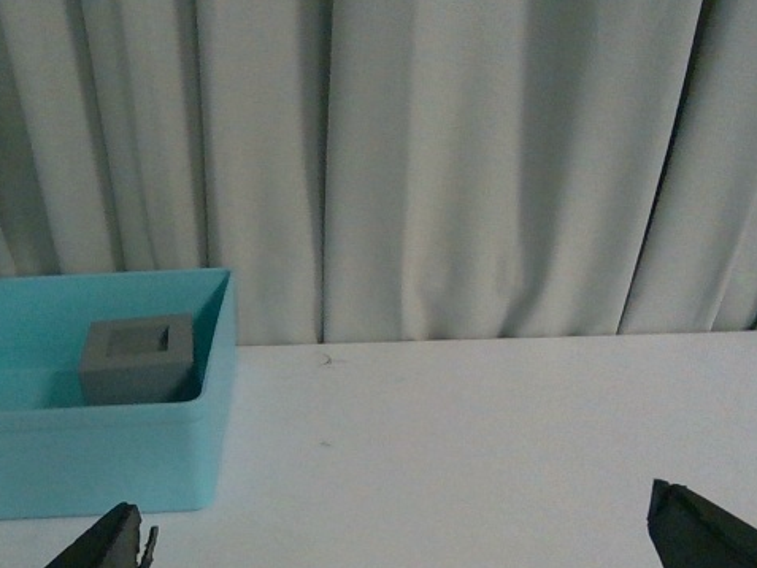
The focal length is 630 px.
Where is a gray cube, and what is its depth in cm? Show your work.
Pixel: (137, 359)
Endpoints: (80, 365), (192, 356)
Span in pixels = √((192 − 80)² + (365 − 356)²) = 112 px
True span ≈ 8.7 cm
Distance from the camera = focal length × true span ÷ span in pixels = 630 × 8.7 ÷ 112 = 48.9 cm
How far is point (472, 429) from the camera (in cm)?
55.4
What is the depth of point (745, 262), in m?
0.640
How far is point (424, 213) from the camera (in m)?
0.608
